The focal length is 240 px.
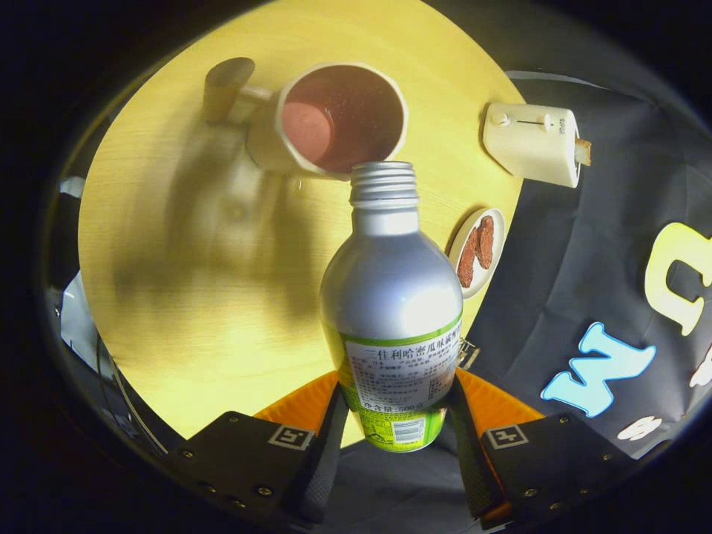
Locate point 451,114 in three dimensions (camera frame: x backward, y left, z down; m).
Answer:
(-0.292, -0.135, -0.284)

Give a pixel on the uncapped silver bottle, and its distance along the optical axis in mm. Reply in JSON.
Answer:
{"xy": [392, 297], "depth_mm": 79}

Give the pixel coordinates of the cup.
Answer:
(334, 119)

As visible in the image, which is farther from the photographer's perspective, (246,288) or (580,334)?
(580,334)

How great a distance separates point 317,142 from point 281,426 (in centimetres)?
24.8

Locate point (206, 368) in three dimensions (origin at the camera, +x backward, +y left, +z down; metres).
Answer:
(-0.230, 0.191, 0.134)

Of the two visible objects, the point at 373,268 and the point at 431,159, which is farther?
the point at 431,159

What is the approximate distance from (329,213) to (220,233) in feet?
0.39

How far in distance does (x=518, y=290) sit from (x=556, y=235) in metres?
0.22

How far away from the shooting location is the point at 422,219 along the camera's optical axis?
343mm

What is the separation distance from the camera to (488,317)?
641 millimetres

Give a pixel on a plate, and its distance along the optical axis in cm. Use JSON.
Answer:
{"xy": [477, 252], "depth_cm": 42.4}

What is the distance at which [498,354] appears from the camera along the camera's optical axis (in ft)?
1.98

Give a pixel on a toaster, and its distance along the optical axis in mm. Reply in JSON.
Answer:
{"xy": [535, 144], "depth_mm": 257}

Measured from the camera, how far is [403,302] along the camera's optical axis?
7.9 centimetres

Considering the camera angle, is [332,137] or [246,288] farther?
[246,288]

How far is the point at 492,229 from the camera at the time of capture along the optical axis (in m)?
0.43

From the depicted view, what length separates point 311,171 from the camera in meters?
0.12

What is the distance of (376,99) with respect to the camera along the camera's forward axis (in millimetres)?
131

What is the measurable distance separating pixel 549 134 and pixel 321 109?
33.2cm

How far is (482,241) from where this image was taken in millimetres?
414
